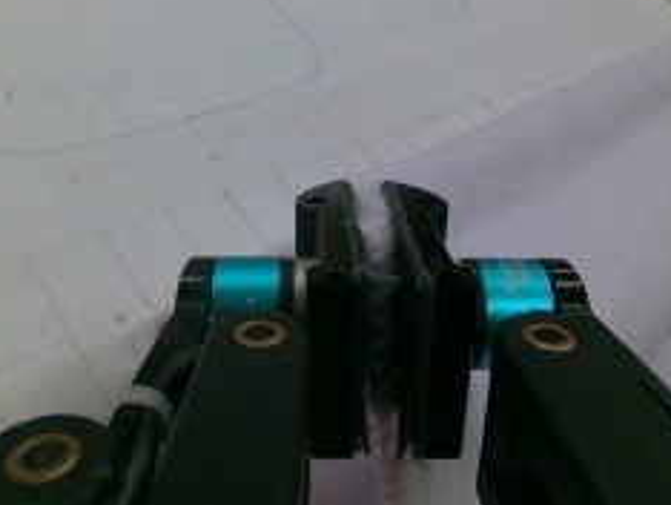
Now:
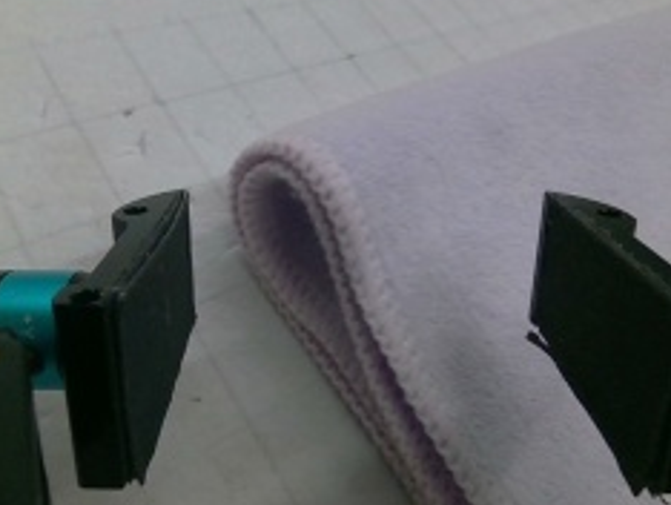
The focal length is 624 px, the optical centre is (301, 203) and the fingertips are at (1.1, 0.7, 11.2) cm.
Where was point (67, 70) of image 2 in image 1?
[61, 281]
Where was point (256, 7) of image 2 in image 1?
[232, 186]
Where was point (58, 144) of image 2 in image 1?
[57, 363]
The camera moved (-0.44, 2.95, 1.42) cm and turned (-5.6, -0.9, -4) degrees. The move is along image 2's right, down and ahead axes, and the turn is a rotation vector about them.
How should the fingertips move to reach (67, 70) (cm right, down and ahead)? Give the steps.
In image 1: (61, 281)
Lens distortion: small
Without the rotation = (61, 281) rotated by (5.6, 0.9, 4) degrees = (71, 203)
Parallax in y = 203 - 70 = 133 px
Pixels from centre = 203 - 203 = 0 px
Depth = (focal length * move down - pixels from centre * move ahead) / parallax = (624 * 2.95 - 0 * 1.42) / 133 = (1840.8 - 0) / 133 = 1840.8 / 133 = 13.8 cm
Right of the camera = (x - centre x) * depth / focal length = (67 - 301) * 13.8 / 624 = -5.2 cm
Down from the camera = (y - centre y) * depth / focal length = (70 - 203) * 13.8 / 624 = -2.9 cm
From the fingertips = (right, down, depth) - fingertips = (-5.2, -2.9, 13.8) - (1.1, 0.7, 11.2) = (-6.3, -3.6, 2.6) cm
Between the fingers? no
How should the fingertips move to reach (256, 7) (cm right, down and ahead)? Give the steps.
In image 1: (232, 186)
Lens distortion: small
Without the rotation = (232, 186) rotated by (5.6, 0.9, 4) degrees = (245, 120)
Parallax in y = 120 - 7 = 113 px
Pixels from centre = 120 - 203 = -83 px
Depth = (focal length * move down - pixels from centre * move ahead) / parallax = (624 * 2.95 - (-83) * 1.42) / 113 = (1840.8 - (-117.86)) / 113 = 1958.66 / 113 = 17.3 cm
Right of the camera = (x - centre x) * depth / focal length = (256 - 301) * 17.3 / 624 = -1.2 cm
Down from the camera = (y - centre y) * depth / focal length = (7 - 203) * 17.3 / 624 = -5.4 cm
From the fingertips = (right, down, depth) - fingertips = (-1.2, -5.4, 17.3) - (1.1, 0.7, 11.2) = (-2.3, -6.1, 6.1) cm
Between the fingers? no
